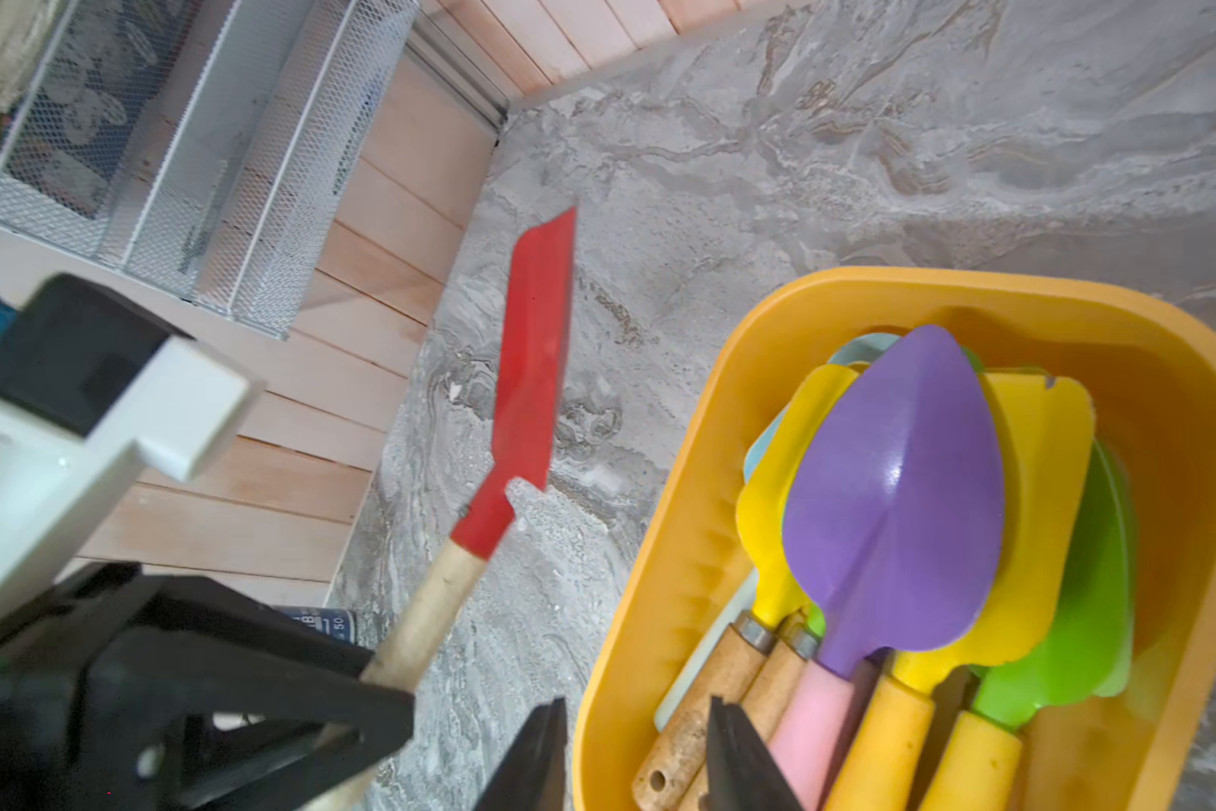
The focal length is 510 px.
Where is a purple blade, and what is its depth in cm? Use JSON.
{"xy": [896, 503], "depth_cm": 17.8}
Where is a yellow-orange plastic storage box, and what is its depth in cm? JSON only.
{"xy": [1186, 423], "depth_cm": 14.9}
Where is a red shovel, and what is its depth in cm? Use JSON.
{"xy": [407, 646], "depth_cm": 16.5}
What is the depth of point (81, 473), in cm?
11.9
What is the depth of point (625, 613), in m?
0.224
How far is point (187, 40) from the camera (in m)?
0.441
